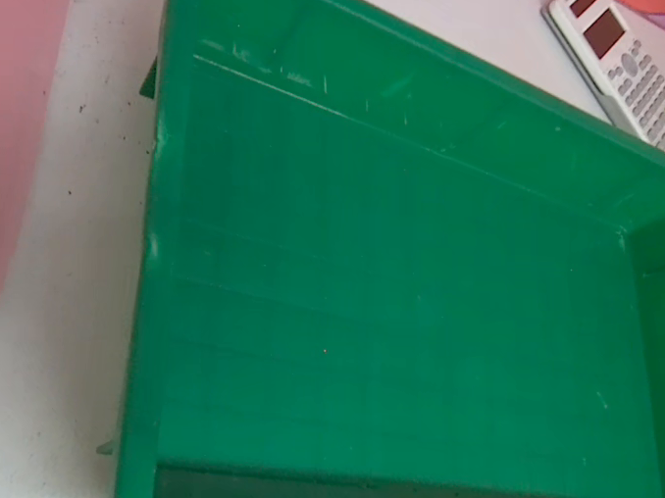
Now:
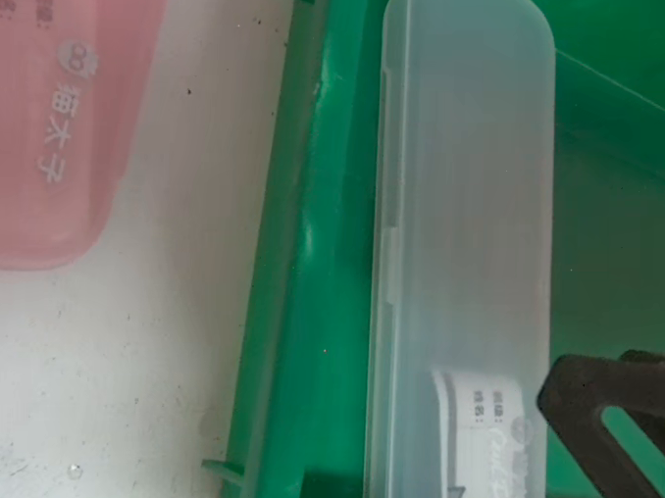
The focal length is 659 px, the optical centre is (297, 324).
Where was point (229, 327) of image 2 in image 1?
[116, 370]
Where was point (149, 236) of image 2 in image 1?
[42, 303]
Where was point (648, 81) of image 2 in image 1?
[457, 153]
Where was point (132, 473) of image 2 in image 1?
[38, 494]
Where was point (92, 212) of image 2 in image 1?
out of view
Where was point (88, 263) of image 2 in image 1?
out of view
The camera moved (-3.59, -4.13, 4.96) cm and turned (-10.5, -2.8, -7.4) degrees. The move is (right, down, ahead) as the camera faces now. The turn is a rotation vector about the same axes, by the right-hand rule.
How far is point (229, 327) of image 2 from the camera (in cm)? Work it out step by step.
Match in image 1: (116, 370)
Lens distortion: small
Corrected for the turn = (116, 370) rotated by (10.5, 2.8, 7.4) degrees = (152, 228)
Parallax in y = 228 - 327 = -99 px
Pixels from centre = 228 - 324 = -96 px
Depth = (focal length * move down - pixels from centre * move ahead) / parallax = (659 * (-4.13) - (-96) * 4.96) / (-99) = (-2721.67 - (-476.16)) / (-99) = -2245.51 / (-99) = 22.7 cm
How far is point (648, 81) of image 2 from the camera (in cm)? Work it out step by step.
Match in image 1: (457, 153)
Lens distortion: small, but non-square pixels can throw off triangulation
Depth by eye: about 30.5 cm
